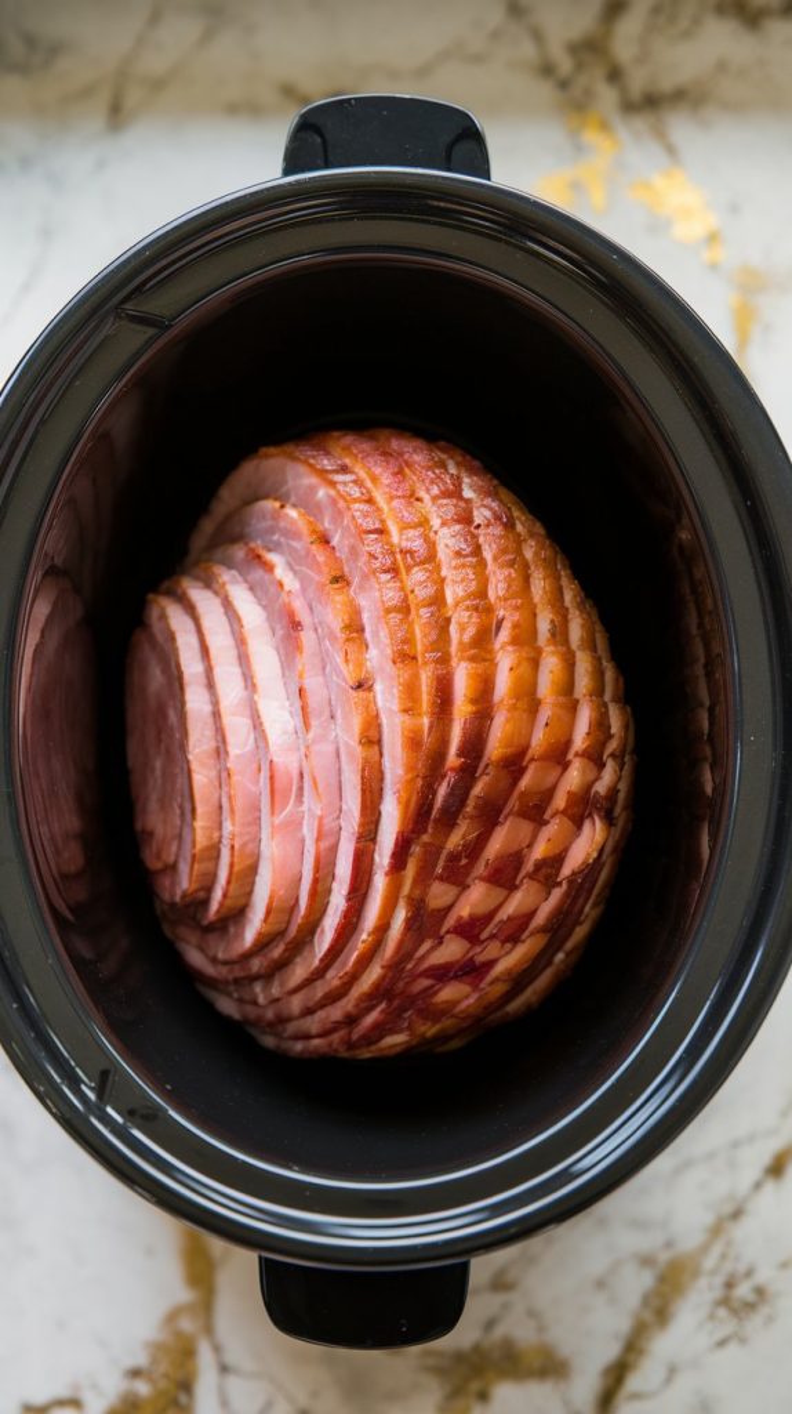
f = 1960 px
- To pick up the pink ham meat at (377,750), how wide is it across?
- 15.4 cm
